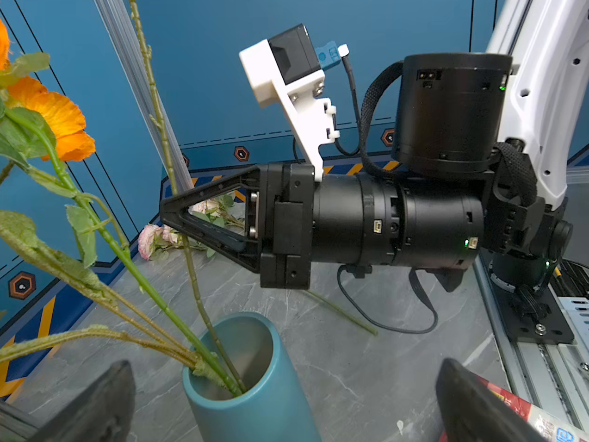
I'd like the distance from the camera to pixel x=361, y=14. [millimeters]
Maybe 603 millimeters.
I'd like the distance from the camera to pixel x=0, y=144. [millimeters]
Maybe 169 millimeters.
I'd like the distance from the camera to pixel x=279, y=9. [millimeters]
Maybe 629 millimeters.
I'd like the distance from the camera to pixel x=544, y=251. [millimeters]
Maybe 387 millimeters.
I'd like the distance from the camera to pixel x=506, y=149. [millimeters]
Maybe 218 millimeters.
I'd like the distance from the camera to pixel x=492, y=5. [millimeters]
Maybe 550 millimeters.
